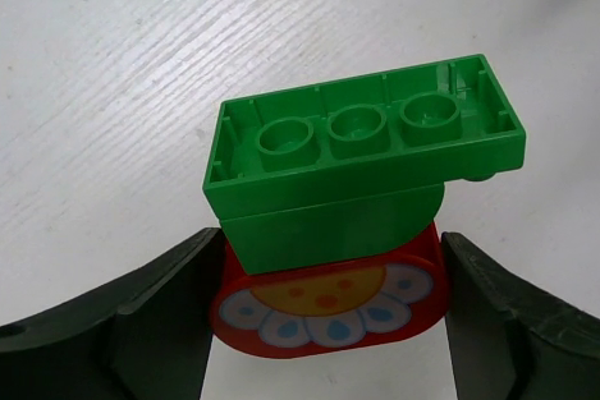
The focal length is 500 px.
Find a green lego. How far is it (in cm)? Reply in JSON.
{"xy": [329, 171], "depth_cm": 10.0}
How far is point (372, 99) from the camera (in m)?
0.120
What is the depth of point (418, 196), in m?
0.107
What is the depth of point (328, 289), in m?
0.124
